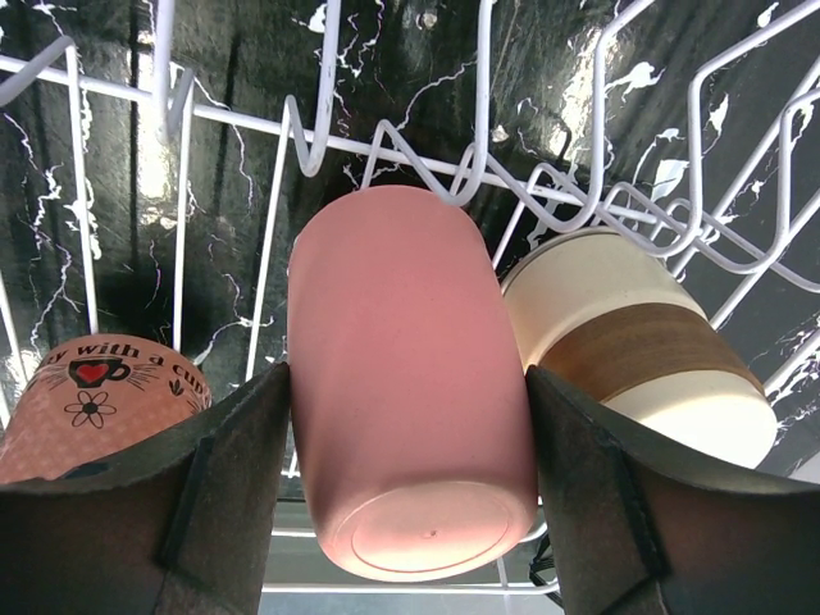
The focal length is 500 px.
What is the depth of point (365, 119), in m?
0.18
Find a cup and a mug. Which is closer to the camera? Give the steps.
Cup: at (602, 317), depth ≈ 16.2 cm
Mug: at (414, 429), depth ≈ 10.9 cm
Depths: 10.9 < 16.2
Closer: mug
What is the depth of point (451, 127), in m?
0.19
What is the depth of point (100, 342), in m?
0.19
